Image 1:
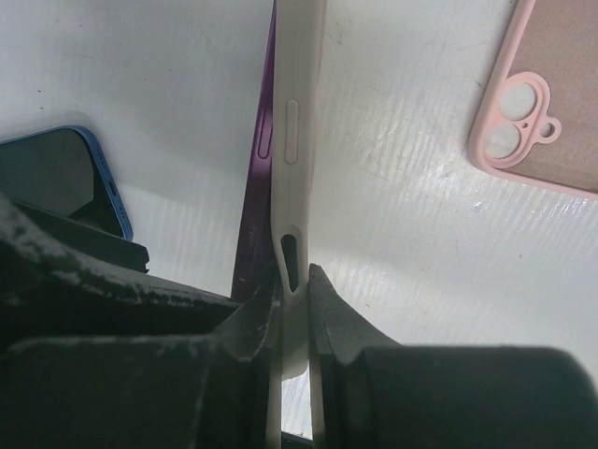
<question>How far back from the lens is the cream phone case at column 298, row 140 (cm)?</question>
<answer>10.2cm</answer>
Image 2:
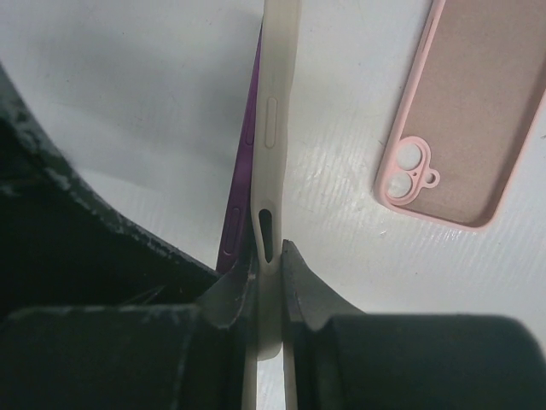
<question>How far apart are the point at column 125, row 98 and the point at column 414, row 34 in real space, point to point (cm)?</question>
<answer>16.8cm</answer>
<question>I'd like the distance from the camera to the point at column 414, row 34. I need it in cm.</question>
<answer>18.5cm</answer>
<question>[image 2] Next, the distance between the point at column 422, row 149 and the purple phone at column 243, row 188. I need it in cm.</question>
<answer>13.1cm</answer>
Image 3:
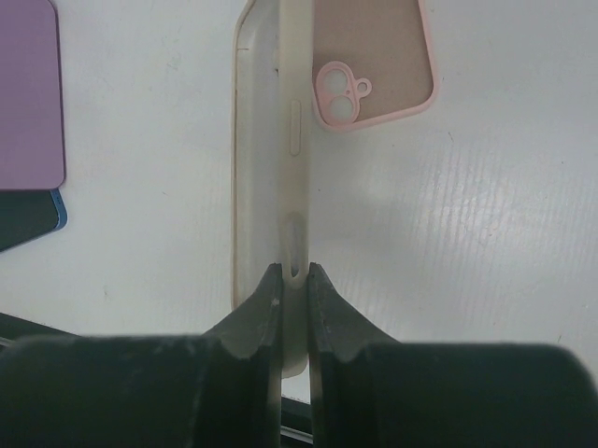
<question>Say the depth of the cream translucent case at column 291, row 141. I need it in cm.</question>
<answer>11.3cm</answer>
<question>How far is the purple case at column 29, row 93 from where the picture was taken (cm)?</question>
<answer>28.3cm</answer>
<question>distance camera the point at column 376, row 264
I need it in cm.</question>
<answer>23.7cm</answer>
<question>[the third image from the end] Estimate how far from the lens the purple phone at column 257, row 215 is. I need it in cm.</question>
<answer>11.9cm</answer>
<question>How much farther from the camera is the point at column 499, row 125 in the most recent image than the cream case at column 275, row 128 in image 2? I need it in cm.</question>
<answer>10.1cm</answer>
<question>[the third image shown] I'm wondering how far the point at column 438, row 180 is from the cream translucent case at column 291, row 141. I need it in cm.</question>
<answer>14.0cm</answer>
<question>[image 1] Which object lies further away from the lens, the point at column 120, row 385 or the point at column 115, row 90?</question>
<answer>The point at column 115, row 90</answer>
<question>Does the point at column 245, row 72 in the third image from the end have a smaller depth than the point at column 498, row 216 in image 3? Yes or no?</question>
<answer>Yes</answer>
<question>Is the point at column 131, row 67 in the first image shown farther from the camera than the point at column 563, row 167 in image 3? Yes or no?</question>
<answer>No</answer>
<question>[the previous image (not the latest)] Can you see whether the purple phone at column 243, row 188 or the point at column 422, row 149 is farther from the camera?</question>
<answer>The point at column 422, row 149</answer>
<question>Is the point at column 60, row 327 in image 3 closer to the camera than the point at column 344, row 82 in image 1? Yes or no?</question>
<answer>No</answer>
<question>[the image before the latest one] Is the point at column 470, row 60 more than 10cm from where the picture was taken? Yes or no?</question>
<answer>Yes</answer>
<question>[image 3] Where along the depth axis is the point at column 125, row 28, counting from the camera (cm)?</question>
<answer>26.2cm</answer>
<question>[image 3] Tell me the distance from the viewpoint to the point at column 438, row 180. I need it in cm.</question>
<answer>22.2cm</answer>
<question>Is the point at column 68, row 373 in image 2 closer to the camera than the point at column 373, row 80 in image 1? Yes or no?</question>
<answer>Yes</answer>
